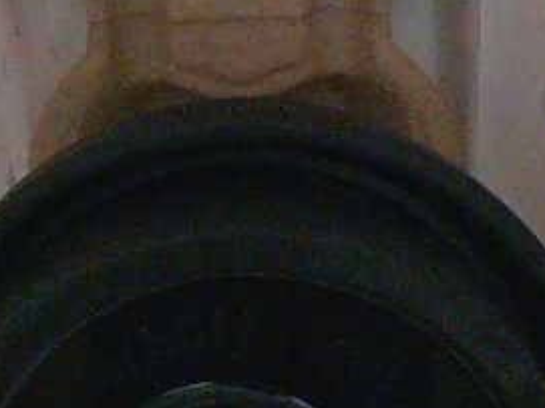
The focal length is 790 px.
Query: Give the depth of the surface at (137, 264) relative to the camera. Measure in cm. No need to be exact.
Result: 8
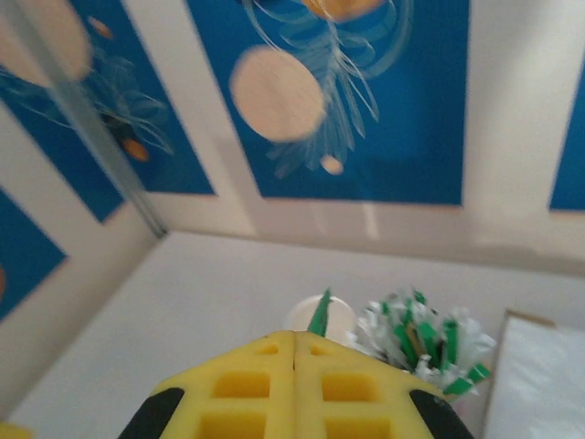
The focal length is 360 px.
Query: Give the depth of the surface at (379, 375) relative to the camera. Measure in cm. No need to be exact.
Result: 7
